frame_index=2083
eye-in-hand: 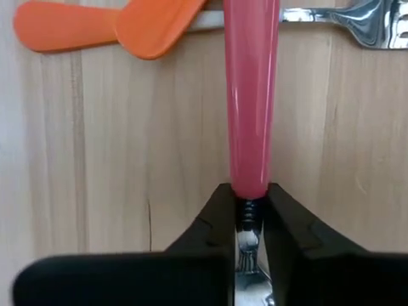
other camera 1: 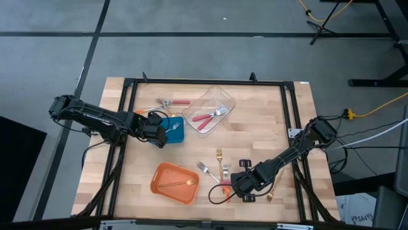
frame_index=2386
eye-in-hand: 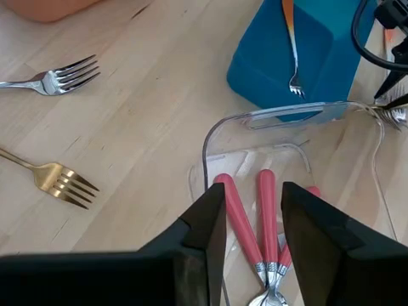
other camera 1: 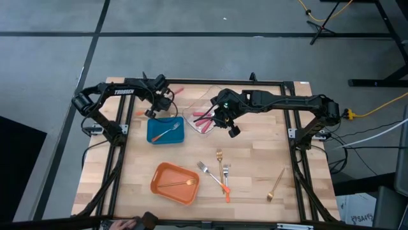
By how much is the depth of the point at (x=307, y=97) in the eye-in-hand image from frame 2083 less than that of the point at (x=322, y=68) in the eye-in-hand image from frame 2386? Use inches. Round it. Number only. 10
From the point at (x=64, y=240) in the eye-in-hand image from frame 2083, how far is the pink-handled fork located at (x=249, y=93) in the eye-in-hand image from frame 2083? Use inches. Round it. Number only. 4
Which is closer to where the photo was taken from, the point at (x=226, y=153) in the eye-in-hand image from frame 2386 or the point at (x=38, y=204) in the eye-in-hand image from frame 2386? point at (x=38, y=204) in the eye-in-hand image from frame 2386
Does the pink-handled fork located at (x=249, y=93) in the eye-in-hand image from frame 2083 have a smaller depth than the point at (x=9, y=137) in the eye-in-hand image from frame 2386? Yes
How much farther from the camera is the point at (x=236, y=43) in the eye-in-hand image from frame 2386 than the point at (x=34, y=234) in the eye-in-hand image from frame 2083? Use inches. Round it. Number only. 9
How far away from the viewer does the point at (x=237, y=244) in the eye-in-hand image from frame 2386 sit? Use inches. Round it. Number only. 11
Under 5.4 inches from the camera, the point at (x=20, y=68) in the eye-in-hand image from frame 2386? No
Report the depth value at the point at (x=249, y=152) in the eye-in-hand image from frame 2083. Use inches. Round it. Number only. 3
